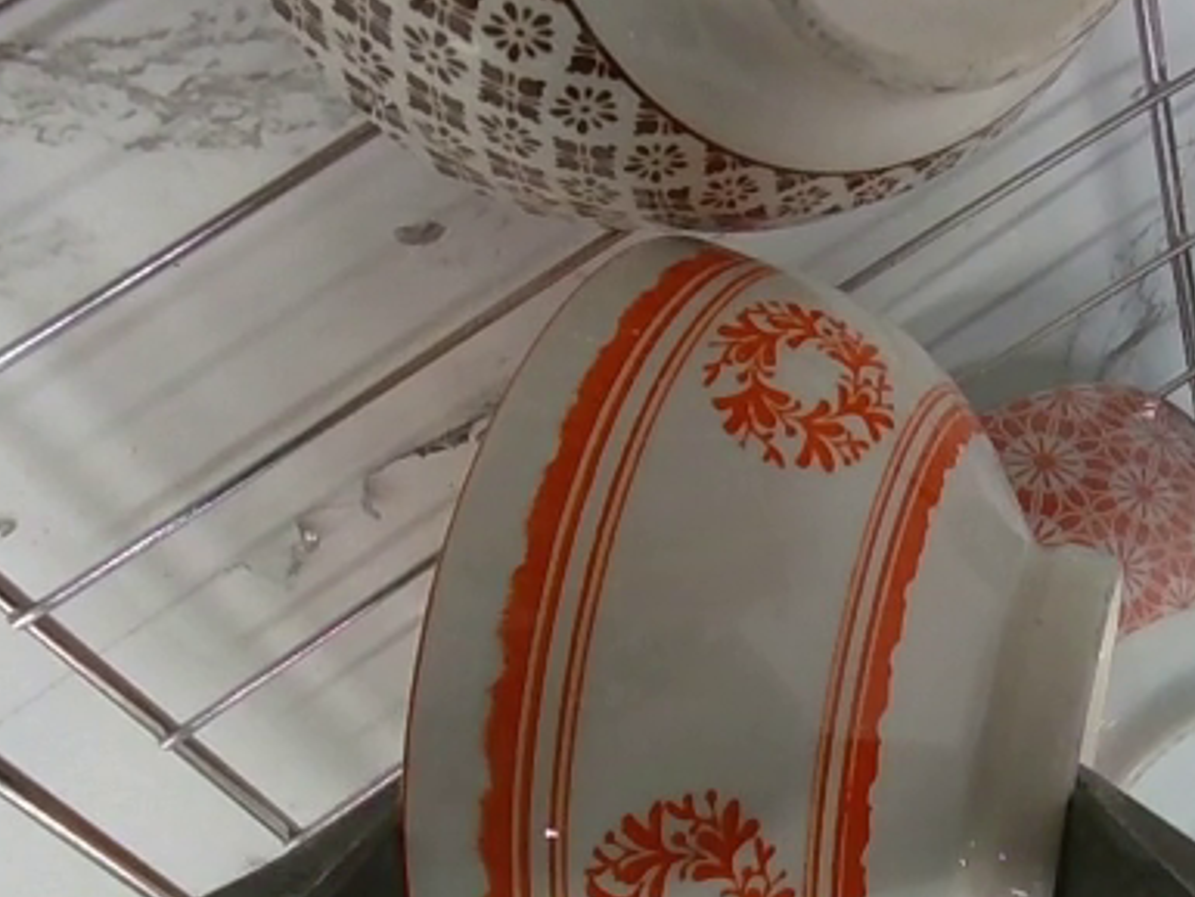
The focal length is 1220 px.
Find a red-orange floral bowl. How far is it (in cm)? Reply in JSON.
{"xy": [712, 712], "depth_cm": 11.3}
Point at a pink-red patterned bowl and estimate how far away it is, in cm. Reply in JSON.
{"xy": [1174, 569], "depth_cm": 21.0}
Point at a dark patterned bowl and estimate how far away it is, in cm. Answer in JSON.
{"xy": [650, 29], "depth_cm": 10.3}
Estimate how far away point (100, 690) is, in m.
0.199
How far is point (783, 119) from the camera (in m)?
0.114
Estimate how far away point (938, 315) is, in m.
0.241
